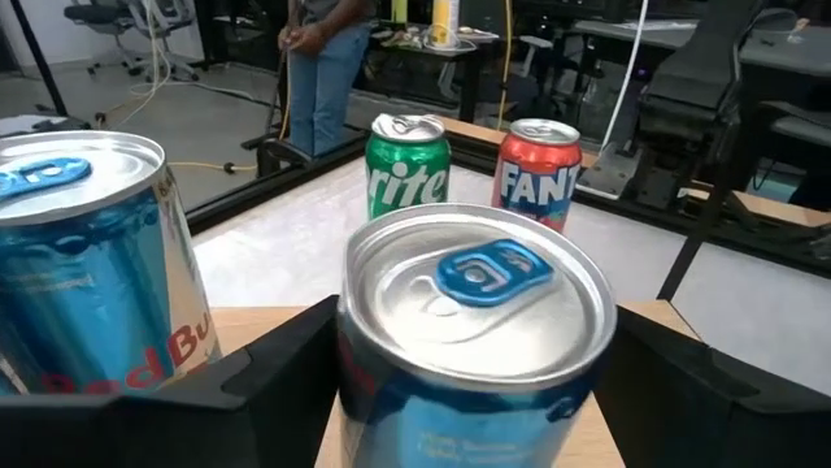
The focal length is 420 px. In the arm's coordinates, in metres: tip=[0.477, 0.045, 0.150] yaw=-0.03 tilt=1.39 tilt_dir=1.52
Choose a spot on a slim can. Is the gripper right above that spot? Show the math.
Slim can: pixel (477, 312)
Going straight down, the gripper lands at: (458, 311)
Gap right in the picture ≈ -0.001 m
Gap up in the picture ≈ -0.025 m
Picture right, in the arm's axes = (cos(yaw), sin(yaw)) = (cos(-0.03), sin(-0.03)) = (1.000, -0.030)
Picture up, in the arm's axes = (-sin(yaw), cos(yaw)) = (0.030, 1.000)
Move = gap right × picture right + gap up × picture up = -0.001 × (1.000, -0.030) + (-0.025) × (0.030, 1.000) = (-0.002, -0.025) m
Target = tip + move = (0.477, 0.045) + (-0.002, -0.025) = (0.475, 0.020) m
Distance to move = √((-0.002)² + (-0.025)²) = 0.025 m
Lined up (within 0.02 m)? 0.025 ≥ 0.02, so no
